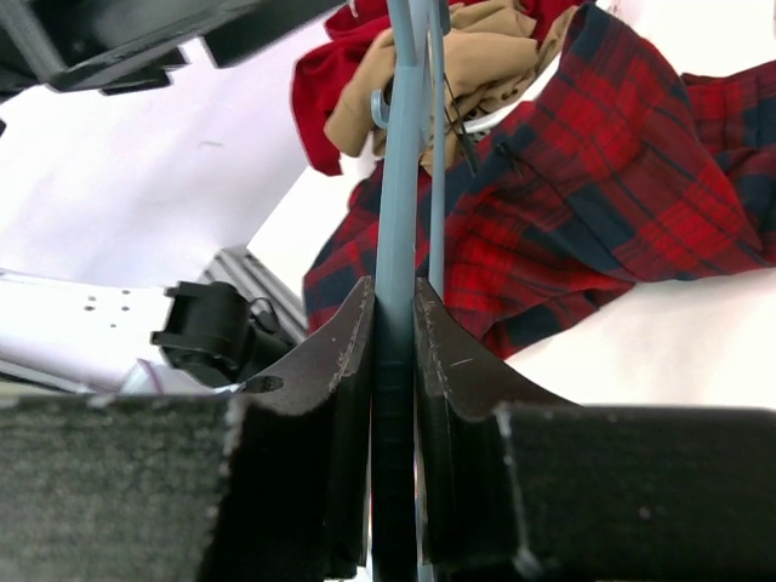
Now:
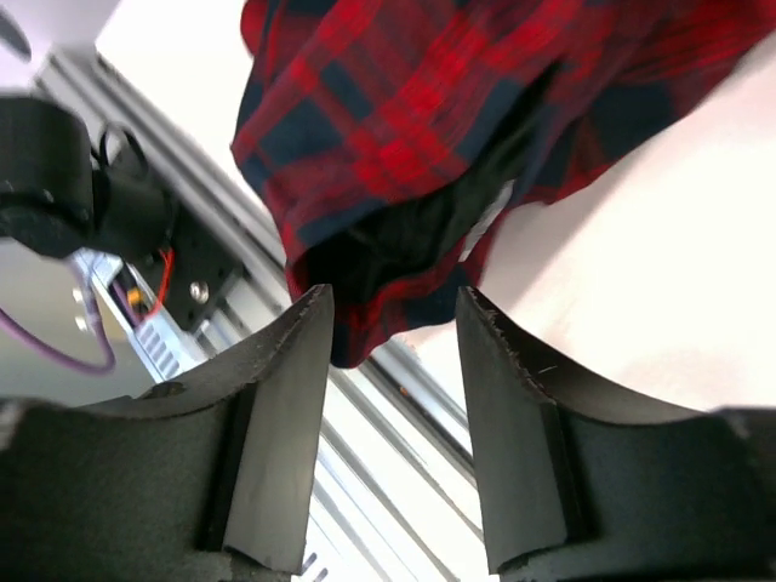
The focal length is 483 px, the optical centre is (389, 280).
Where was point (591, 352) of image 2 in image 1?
hidden
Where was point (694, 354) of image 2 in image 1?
hidden
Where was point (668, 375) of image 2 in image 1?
hidden
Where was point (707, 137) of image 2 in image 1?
[677, 307]
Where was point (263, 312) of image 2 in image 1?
hidden
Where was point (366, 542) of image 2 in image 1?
out of view
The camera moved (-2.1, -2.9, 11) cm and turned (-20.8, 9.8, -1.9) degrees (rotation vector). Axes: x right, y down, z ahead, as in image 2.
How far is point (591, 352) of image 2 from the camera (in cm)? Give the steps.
Same point in image 1: hidden, so can't triangulate
Depth ≈ 26.5 cm
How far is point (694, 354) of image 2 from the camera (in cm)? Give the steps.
Same point in image 1: hidden, so can't triangulate
Depth ≈ 24.4 cm
